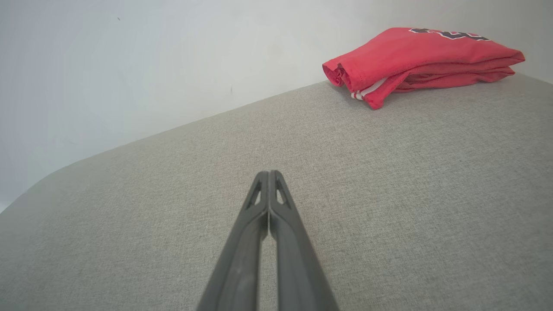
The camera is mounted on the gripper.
So how far away from us is the shirt at (414,55) in this picture? Reply in plain English.
Answer:
From the viewpoint of this photo, the shirt at (414,55) is 253 millimetres away.
Distance from the point at (56,290) to the shirt at (414,55)? Reply in plain English.
Answer:
Between the shirt at (414,55) and the point at (56,290), the distance is 462 millimetres.
Is the point at (122,189) at a shallower depth than the point at (175,266)? (Y/N)
Answer:
N
Tell me how far into the scene the point at (497,13) sits, measured from the camera. Reply in plain English.
Answer:
The point at (497,13) is at a depth of 503 millimetres.
Tell me the distance from the viewpoint to the point at (56,290). Reply in plain English.
Answer:
The estimated depth of the point at (56,290) from the camera is 192 millimetres.
How far away does the point at (495,242) sit from the point where this was shot? Reply in plain English.
Answer:
Along the camera's viewing axis, the point at (495,242) is 133 millimetres out.
How much distance separates the camera from the point at (58,125)? Reply in plain English.
Answer:
Judging by eye, the point at (58,125) is 631 millimetres from the camera.
Depth estimate for the point at (481,166), please. Reply in plain English.
Answer:
The point at (481,166) is at a depth of 175 millimetres.
